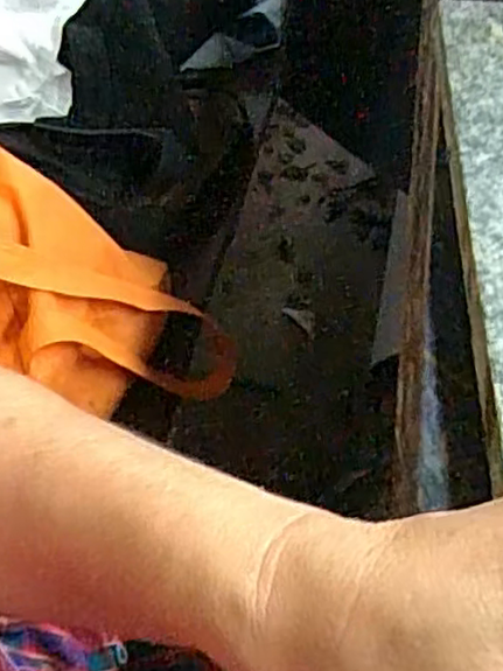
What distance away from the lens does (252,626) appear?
0.607 ft

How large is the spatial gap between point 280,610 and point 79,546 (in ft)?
0.216

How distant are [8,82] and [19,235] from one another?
20.4 cm

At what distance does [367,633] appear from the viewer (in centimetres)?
16.6

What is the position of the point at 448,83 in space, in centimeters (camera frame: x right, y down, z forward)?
(8.9, -11.4, 33.8)

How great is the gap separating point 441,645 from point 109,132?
48.5cm

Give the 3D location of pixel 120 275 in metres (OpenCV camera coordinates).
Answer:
(-0.087, -0.041, 0.526)

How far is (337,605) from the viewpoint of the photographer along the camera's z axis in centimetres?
17.3

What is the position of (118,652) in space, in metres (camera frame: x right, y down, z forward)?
(-0.064, 0.154, 0.399)

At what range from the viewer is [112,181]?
0.609 meters

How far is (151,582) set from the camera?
203 millimetres

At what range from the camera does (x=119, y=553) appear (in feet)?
0.693

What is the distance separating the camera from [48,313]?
0.483 m

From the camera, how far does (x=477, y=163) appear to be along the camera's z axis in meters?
0.312

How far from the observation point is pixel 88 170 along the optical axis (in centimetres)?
60.1

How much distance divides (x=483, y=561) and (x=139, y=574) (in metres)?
0.089
